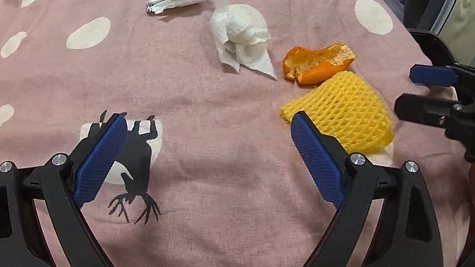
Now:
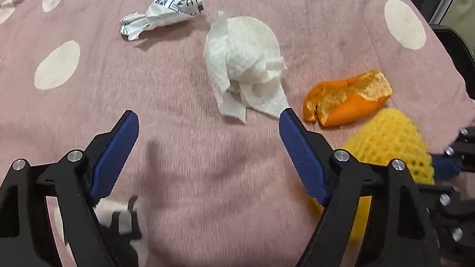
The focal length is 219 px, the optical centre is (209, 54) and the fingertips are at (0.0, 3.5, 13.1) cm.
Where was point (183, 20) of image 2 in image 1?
[196, 3]
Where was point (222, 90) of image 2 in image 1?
[222, 43]
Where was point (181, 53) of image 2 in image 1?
[194, 24]
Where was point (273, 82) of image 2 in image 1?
[260, 46]
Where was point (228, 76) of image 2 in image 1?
[227, 34]
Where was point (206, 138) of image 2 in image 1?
[209, 76]
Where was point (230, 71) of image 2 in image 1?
[229, 31]
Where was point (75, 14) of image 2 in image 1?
out of view
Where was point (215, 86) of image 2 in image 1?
[217, 42]
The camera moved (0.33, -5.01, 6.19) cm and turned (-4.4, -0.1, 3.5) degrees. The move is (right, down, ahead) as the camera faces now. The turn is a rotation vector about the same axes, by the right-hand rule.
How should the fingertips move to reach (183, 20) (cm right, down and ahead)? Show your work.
Match in image 1: (196, 3)
Lens distortion: small
With the camera's turn undone = (196, 3) rotated by (4.4, 0.1, -3.5) degrees = (192, -14)
Shift in y = -14 - 20 = -34 px
Pixels from centre = -14 - 54 = -68 px
Depth = (focal length * move down - pixels from centre * move ahead) / shift = (219 * (-5.01) - (-68) * 6.19) / (-34) = (-1097.19 - (-420.92)) / (-34) = -676.27 / (-34) = 19.9 cm
Right of the camera = (x - centre x) * depth / focal length = (183 - 209) * 19.9 / 219 = -2.4 cm
Down from the camera = (y - centre y) * depth / focal length = (20 - 54) * 19.9 / 219 = -3.1 cm
Offset = (right, down, depth) - fingertips = (-2.4, -3.1, 19.9) - (0.0, 3.5, 13.1) = (-2.4, -6.6, 6.8) cm
Between the fingers? no
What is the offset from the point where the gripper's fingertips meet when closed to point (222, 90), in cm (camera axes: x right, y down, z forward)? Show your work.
Match in image 1: (222, 43)
Lens distortion: small
With the camera's turn undone = (222, 43) rotated by (4.4, 0.1, -3.5) degrees = (221, 25)
Shift in y = 25 - 90 = -65 px
Pixels from centre = 25 - 54 = -29 px
Depth = (focal length * move down - pixels from centre * move ahead) / shift = (219 * (-5.01) - (-29) * 6.19) / (-65) = (-1097.19 - (-179.51)) / (-65) = -917.68 / (-65) = 14.1 cm
Right of the camera = (x - centre x) * depth / focal length = (222 - 209) * 14.1 / 219 = 0.8 cm
Down from the camera = (y - centre y) * depth / focal length = (90 - 54) * 14.1 / 219 = 2.3 cm
Offset = (right, down, depth) - fingertips = (0.8, 2.3, 14.1) - (0.0, 3.5, 13.1) = (0.8, -1.2, 1.0) cm
Between the fingers? maybe
